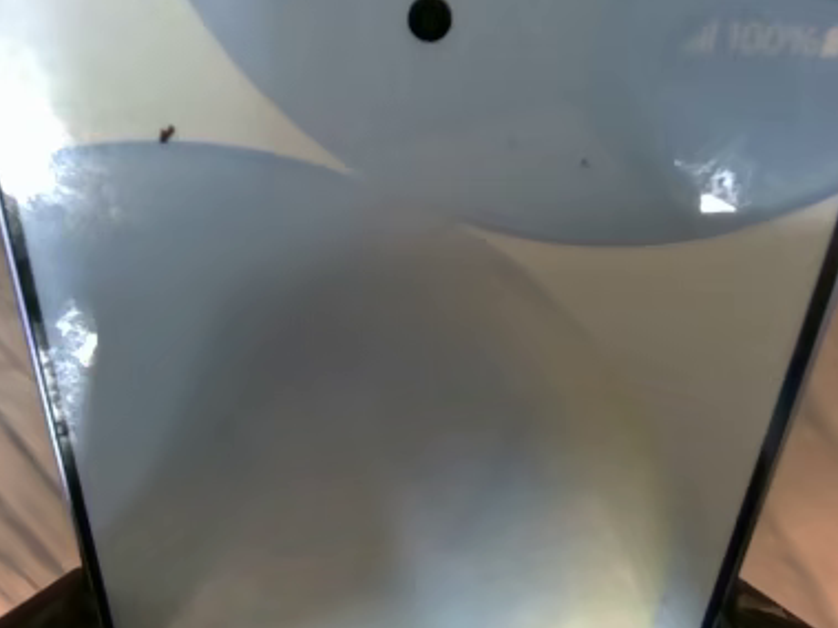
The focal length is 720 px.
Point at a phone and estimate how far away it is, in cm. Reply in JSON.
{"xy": [432, 202], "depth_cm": 6.4}
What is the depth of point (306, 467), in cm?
7.7
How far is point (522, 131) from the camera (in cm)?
6.2
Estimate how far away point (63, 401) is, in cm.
7.4
